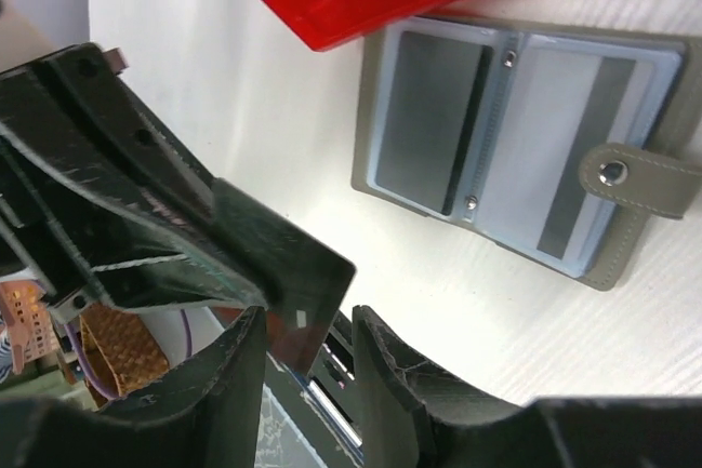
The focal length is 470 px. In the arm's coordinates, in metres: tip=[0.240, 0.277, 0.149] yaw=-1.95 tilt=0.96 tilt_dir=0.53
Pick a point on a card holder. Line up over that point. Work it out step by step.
Card holder: pixel (511, 107)
Spot straight below the gripper: (340, 300)
Offset right in the image ≈ -0.009 m (measured in the arm's xy plane; from this camera angle, the point appears right of the landing spot)
Offset up in the image ≈ 0.059 m
Image right, in the arm's axes = (cos(yaw), sin(yaw)) = (cos(-1.95), sin(-1.95)) = (-0.370, -0.929)
Image up, in the arm's axes = (-sin(yaw), cos(yaw)) = (0.929, -0.370)
Move = offset right × image right + offset up × image up = -0.009 × (-0.370, -0.929) + 0.059 × (0.929, -0.370) = (0.058, -0.013) m
Target = tip + move = (0.240, 0.277) + (0.058, -0.013) = (0.298, 0.264) m
Length of the move = √(0.058² + (-0.013)²) = 0.059 m
Lined up before moving (within 0.02 m)? 0.059 ≥ 0.02, so no
